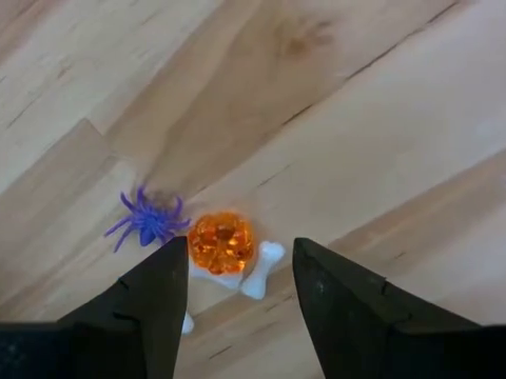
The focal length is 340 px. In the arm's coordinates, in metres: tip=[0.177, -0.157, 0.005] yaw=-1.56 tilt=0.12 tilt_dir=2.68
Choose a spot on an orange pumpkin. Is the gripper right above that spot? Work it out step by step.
Orange pumpkin: at (221, 242)
Where the gripper would land: (241, 231)
Gap right in the picture: about -0.007 m
Gap up in the picture: about -0.005 m
Picture right, in the arm's axes = (cos(yaw), sin(yaw)) = (cos(-1.56), sin(-1.56)) = (0.011, -1.000)
Picture up, in the arm's axes = (-sin(yaw), cos(yaw)) = (1.000, 0.011)
Move = gap right * picture right + gap up * picture up = -0.007 * (0.011, -1.000) + (-0.005) * (1.000, 0.011) = (-0.005, 0.007) m
Target = tip + move = (0.177, -0.157) + (-0.005, 0.007) = (0.172, -0.150) m
Length of the move = sqrt((-0.005)^2 + 0.007^2) = 0.009 m
Lined up (within 0.02 m)? 0.009 < 0.02, so yes
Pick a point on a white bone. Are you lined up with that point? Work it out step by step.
White bone: at (258, 272)
Where the gripper would land: (241, 231)
Gap right in the picture: about 0.008 m
Gap up in the picture: about -0.022 m
Picture right, in the arm's axes = (cos(yaw), sin(yaw)) = (cos(-1.56), sin(-1.56)) = (0.011, -1.000)
Picture up, in the arm's axes = (-sin(yaw), cos(yaw)) = (1.000, 0.011)
Move = gap right * picture right + gap up * picture up = 0.008 * (0.011, -1.000) + (-0.022) * (1.000, 0.011) = (-0.022, -0.008) m
Target = tip + move = (0.177, -0.157) + (-0.022, -0.008) = (0.155, -0.165) m
Length of the move = sqrt((-0.022)^2 + (-0.008)^2) = 0.023 m
Lined up (within 0.02 m)? 0.023 >= 0.02, so no
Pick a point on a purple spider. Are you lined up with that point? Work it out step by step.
Purple spider: at (147, 220)
Where the gripper would land: (241, 231)
Gap right in the picture: about -0.035 m
Gap up in the picture: about 0.000 m
Picture right, in the arm's axes = (cos(yaw), sin(yaw)) = (cos(-1.56), sin(-1.56)) = (0.011, -1.000)
Picture up, in the arm's axes = (-sin(yaw), cos(yaw)) = (1.000, 0.011)
Move = gap right * picture right + gap up * picture up = -0.035 * (0.011, -1.000) + 0.000 * (1.000, 0.011) = (0.000, 0.035) m
Target = tip + move = (0.177, -0.157) + (0.000, 0.035) = (0.177, -0.122) m
Length of the move = sqrt(0.000^2 + 0.035^2) = 0.035 m
Lined up (within 0.02 m)? 0.035 >= 0.02, so no
